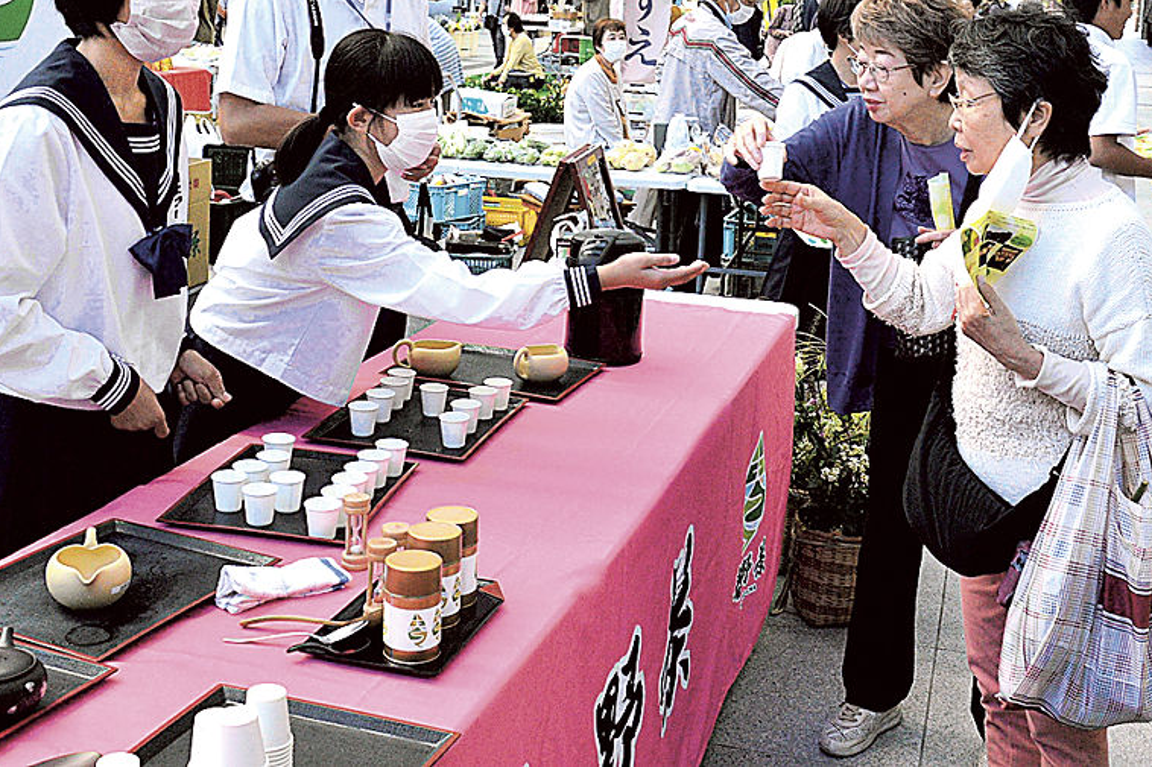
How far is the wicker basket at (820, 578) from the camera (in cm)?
368.0
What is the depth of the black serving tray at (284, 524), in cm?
200.4
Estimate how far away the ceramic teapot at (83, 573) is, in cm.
167.9
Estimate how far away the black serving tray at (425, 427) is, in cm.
241.4
